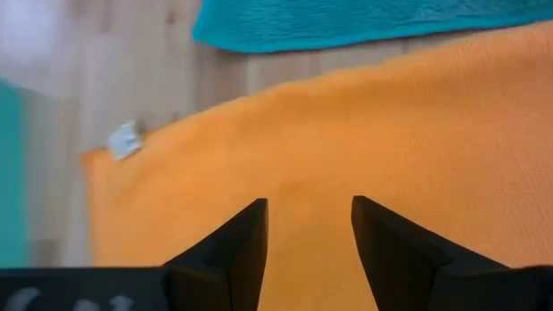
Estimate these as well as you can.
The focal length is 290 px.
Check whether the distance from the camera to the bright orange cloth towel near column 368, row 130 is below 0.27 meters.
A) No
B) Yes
B
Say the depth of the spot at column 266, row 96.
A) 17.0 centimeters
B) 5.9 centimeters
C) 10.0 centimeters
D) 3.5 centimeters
A
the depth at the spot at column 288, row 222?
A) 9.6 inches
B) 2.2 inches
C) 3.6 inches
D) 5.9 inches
D
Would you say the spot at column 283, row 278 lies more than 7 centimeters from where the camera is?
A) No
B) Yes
B
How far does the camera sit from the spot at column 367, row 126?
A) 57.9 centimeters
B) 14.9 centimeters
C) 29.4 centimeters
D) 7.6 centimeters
B
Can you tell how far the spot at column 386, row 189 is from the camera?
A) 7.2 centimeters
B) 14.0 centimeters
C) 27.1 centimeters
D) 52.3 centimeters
B
